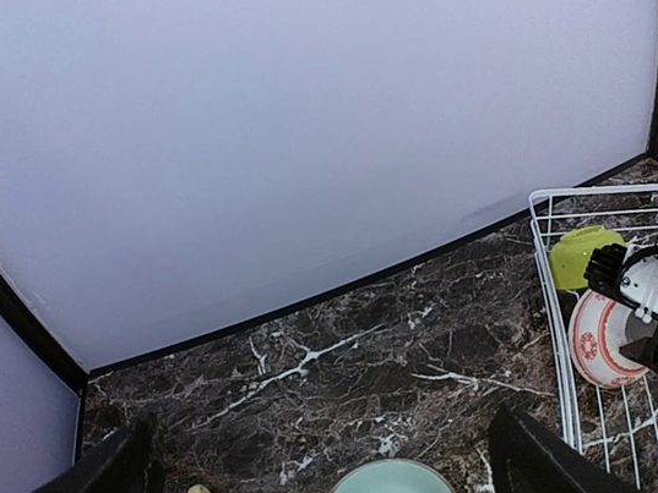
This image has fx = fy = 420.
Operator: Still short of the small bowl near <390, 480> after the jaws advance 6 cm straight ahead? Write 1 for yes and 0 for no.
Robot: 1
Operator: Along the gripper frame's vertical axis, how far is the small bowl near <390, 480> from where the gripper points? Report lengths in cm.
Robot: 26.4 cm down
Operator: Give the lateral move that would center the gripper on the red-patterned bowl near <596, 327>. Report lengths in cm.
Robot: 25.8 cm right
Operator: how far in front of the tool tip is the red-patterned bowl near <596, 327>, along the approach
Report lengths in cm.
Robot: 19.3 cm
Operator: gripper has to go left to reach the small bowl near <390, 480>? Write 1 for yes and 0 for no.
Robot: 0
